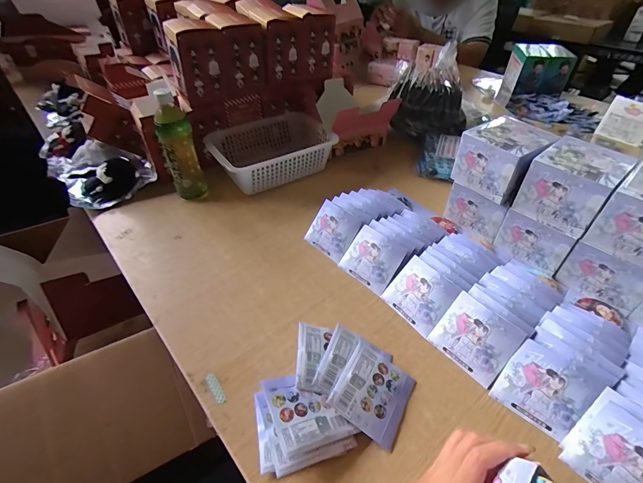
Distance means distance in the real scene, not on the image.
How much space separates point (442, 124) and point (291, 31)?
41.6cm

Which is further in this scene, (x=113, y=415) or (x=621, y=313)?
(x=113, y=415)

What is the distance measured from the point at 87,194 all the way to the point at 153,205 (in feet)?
0.501

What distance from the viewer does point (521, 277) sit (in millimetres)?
514

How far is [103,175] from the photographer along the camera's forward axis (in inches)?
29.16

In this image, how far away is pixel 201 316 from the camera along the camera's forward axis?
508mm

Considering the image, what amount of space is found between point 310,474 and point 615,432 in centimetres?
31.7

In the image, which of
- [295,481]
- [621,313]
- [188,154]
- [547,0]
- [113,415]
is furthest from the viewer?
[547,0]

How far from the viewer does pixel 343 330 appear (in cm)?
45.9

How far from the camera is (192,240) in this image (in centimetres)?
62.6

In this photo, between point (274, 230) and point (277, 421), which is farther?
point (274, 230)

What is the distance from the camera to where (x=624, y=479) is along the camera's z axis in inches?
13.24

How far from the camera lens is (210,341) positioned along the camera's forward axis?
47.8cm

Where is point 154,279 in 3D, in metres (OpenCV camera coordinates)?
(-0.282, 0.064, 0.572)

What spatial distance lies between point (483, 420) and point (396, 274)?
22.0cm

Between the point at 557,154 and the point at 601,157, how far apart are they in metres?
0.061

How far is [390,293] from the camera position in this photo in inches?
20.75

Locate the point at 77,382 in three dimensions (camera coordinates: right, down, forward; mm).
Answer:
(-404, 234, 562)

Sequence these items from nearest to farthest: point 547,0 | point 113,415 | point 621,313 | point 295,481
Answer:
point 295,481 < point 621,313 < point 113,415 < point 547,0

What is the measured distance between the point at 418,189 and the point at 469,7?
110.0 centimetres

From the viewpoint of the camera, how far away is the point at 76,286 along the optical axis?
65.4 cm

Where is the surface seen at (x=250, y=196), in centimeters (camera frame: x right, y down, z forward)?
(-15.3, -9.8, 73.4)
